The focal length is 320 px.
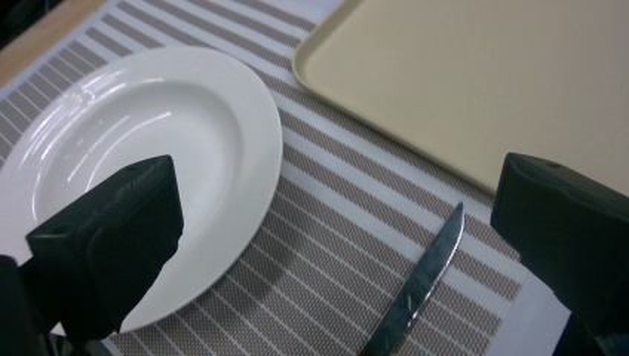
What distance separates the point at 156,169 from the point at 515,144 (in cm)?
22.4

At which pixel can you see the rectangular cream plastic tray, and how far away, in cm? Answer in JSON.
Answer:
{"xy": [475, 82], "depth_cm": 24.1}

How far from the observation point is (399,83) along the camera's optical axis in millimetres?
250

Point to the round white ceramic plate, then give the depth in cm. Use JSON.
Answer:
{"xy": [208, 157], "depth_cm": 24.2}

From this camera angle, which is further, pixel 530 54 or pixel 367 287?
pixel 530 54

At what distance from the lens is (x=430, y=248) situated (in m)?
0.195

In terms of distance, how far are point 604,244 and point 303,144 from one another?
195 mm

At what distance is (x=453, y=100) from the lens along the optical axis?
237 mm

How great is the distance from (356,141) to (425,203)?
6.6 cm

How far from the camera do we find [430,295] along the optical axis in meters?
0.185

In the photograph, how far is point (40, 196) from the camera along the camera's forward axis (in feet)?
0.745

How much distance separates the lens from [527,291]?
0.591 feet

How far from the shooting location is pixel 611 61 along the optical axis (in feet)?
0.763

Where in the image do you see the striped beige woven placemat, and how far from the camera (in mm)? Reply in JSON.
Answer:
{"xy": [327, 245], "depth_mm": 207}

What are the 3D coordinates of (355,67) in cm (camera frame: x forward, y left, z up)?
(26.4, -3.3, 9.1)

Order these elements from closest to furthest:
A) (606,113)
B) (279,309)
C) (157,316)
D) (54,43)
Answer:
(157,316) < (279,309) < (606,113) < (54,43)

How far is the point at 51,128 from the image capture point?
249 millimetres

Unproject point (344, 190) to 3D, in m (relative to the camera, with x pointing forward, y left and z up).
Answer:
(0.222, -0.021, -0.008)

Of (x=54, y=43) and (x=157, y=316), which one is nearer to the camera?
(x=157, y=316)

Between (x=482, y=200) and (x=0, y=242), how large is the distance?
1.033 feet
